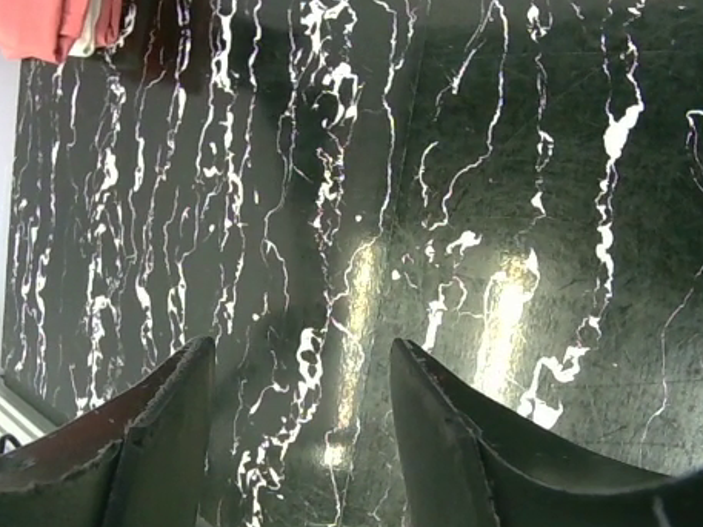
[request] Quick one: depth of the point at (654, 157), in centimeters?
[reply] It's about 30.7cm away.
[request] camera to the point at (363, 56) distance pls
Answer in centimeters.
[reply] Roughly 41.2cm.
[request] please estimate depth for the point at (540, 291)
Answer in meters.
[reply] Close to 0.342m.
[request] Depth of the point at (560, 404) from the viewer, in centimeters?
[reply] 33.5cm from the camera.
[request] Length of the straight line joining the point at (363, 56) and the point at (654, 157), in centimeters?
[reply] My estimate is 19.7cm.
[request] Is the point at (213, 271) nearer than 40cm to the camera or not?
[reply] no
